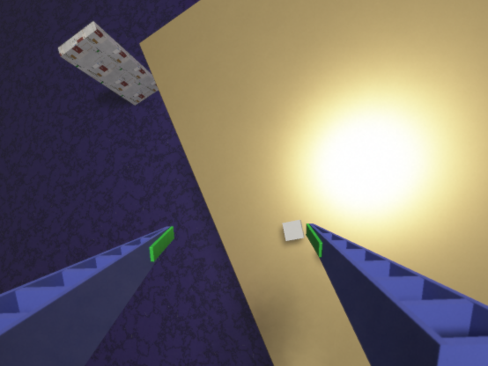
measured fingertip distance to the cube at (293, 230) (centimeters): 28
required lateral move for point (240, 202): left
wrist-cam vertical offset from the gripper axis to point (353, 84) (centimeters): up 18
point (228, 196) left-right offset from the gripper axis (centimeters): left 5
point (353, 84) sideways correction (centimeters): right 21
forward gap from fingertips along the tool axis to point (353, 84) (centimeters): 34
